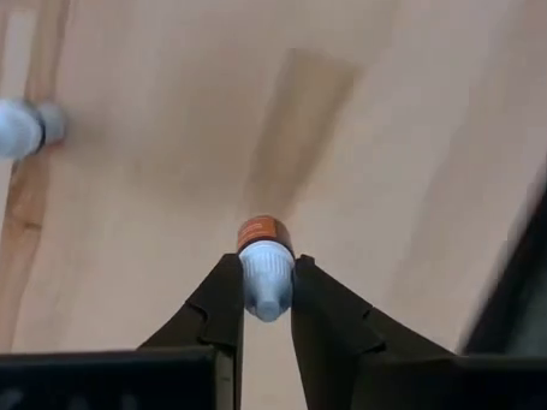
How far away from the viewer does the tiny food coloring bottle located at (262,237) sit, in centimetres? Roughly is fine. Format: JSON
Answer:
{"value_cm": 11}
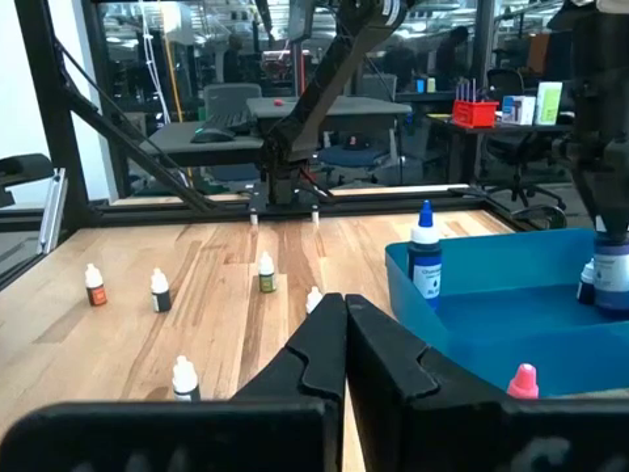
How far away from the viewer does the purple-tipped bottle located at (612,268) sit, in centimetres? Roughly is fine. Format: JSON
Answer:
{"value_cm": 41}
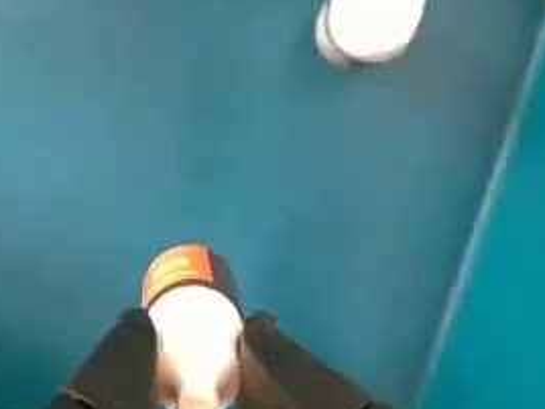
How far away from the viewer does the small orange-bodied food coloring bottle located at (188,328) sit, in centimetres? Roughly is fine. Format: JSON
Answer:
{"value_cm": 10}
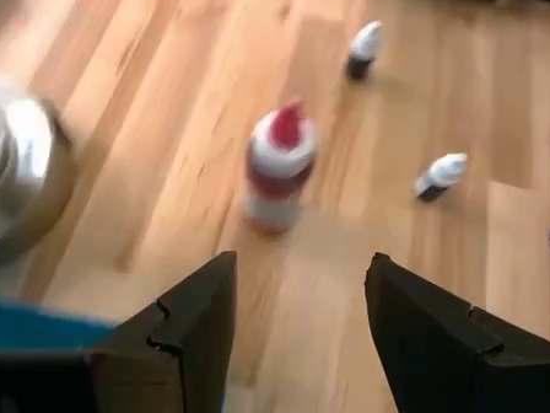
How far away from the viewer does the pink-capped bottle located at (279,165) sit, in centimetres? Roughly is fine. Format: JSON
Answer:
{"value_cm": 18}
